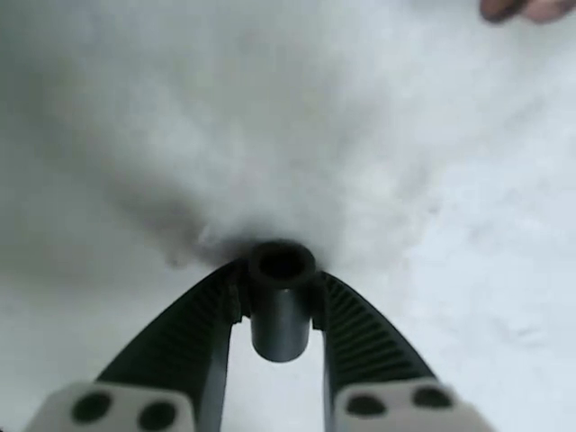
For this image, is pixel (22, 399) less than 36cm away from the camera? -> yes
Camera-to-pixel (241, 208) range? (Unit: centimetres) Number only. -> 13.6
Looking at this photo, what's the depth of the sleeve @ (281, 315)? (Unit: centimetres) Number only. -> 12.6
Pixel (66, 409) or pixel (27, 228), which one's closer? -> pixel (66, 409)
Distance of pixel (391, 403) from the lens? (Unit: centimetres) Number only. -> 7.6
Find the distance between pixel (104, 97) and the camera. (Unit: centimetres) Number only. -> 11.2
